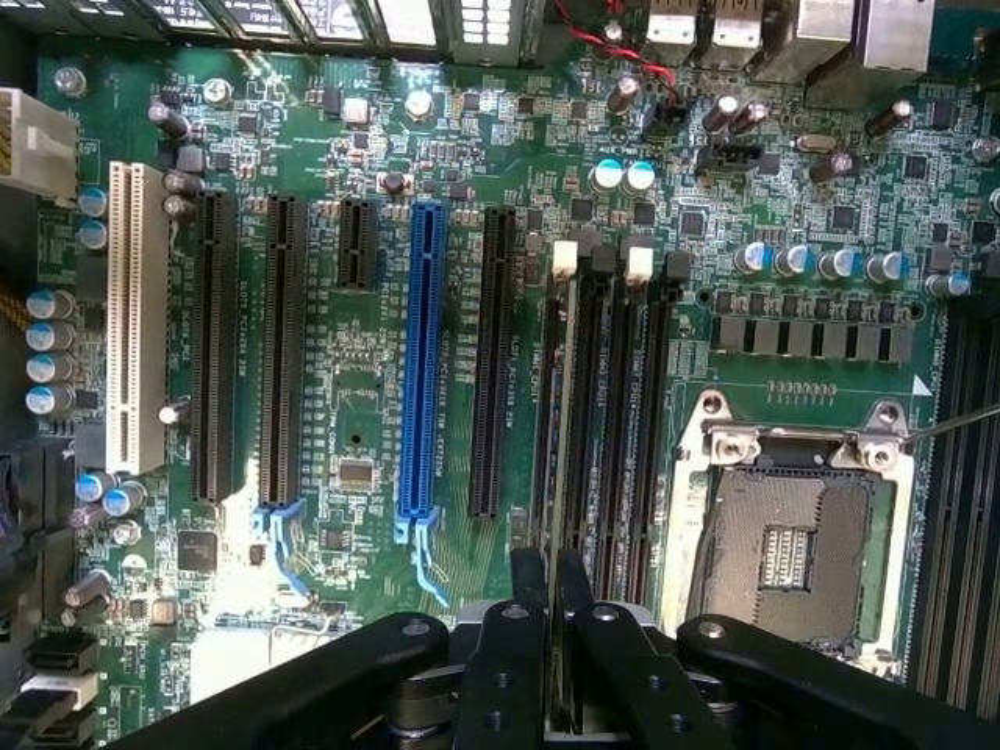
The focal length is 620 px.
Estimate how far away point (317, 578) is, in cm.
18.9
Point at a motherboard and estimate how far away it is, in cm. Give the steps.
Pixel: (400, 324)
Opposite edges: (34, 389), (937, 400)
Size in pixels = sqrt((937 - 34)^2 + (400 - 389)^2) = 903 px
Actual size ≈ 26.9 cm
Distance = focal length * actual size / size in pixels = 620 * 26.9 / 903 = 18.5 cm
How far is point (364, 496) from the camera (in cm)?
18.8
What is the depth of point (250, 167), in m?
0.18
